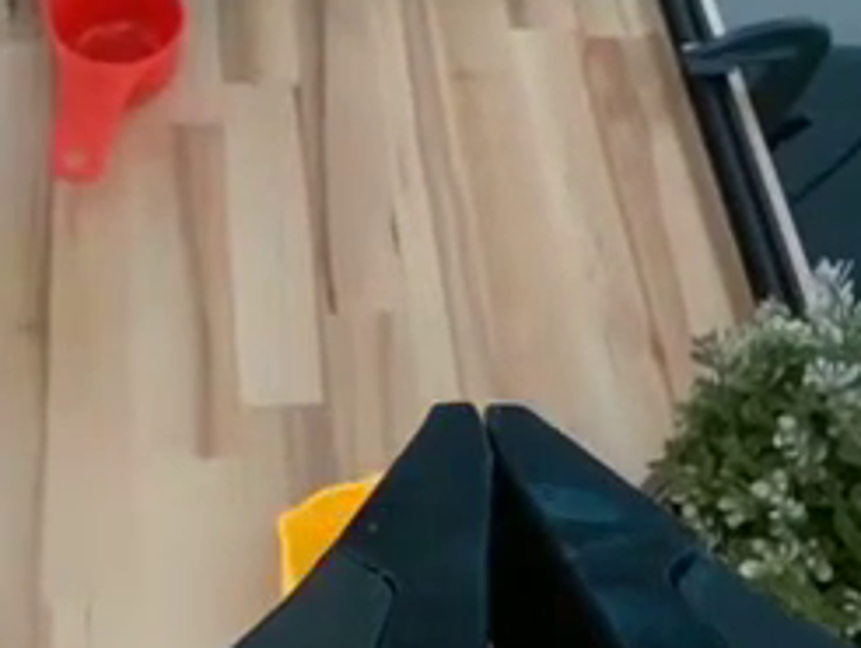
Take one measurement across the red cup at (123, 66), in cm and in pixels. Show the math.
Actual size ≈ 6.3 cm
Edge pixels: (57, 71), (176, 63)
Size in the image = √((176 − 57)² + (71 − 63)²) = 119 px
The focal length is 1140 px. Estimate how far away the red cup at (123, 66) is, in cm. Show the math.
Distance = focal length × actual size / size in the image = 1140 × 6.3 / 119 = 60.4 cm
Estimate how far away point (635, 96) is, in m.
0.720
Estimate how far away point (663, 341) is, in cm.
62.7
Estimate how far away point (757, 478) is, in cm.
38.4
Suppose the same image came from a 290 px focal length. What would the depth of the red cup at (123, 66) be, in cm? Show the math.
Distance = focal length × actual size / size in the image = 290 × 6.3 / 119 = 15.4 cm
